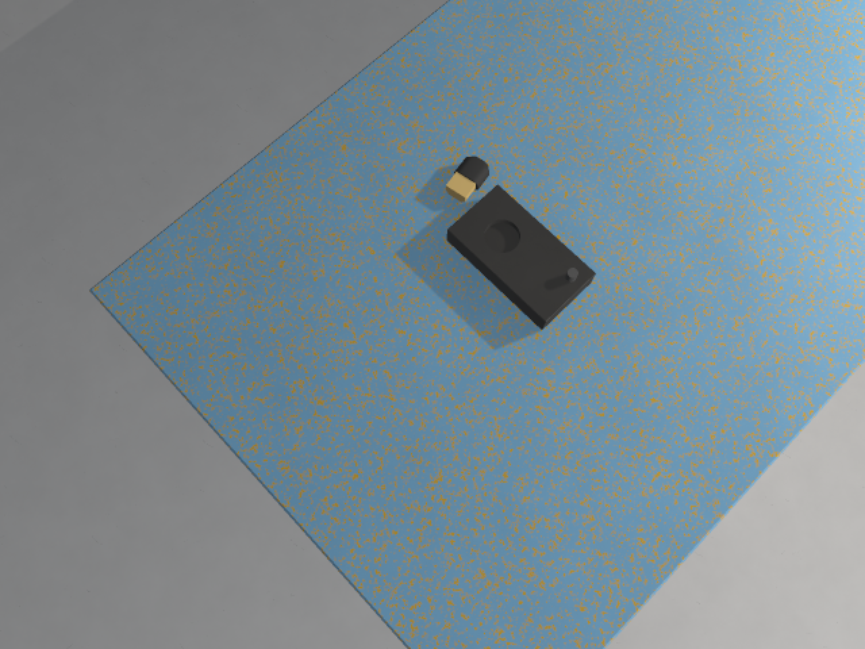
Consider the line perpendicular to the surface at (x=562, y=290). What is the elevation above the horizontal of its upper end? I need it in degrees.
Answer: 90 degrees
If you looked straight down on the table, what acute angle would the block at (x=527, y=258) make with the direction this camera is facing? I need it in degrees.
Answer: 45 degrees
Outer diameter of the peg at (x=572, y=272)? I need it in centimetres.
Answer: 0.9 centimetres
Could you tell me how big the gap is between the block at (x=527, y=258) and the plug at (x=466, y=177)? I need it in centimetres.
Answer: 1.3 centimetres
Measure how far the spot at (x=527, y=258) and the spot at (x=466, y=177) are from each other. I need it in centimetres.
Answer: 9.6 centimetres
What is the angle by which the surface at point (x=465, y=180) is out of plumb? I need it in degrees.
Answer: 84 degrees
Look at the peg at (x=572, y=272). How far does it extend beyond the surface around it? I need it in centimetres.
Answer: 1.1 centimetres
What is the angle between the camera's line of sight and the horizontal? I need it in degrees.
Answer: 72 degrees
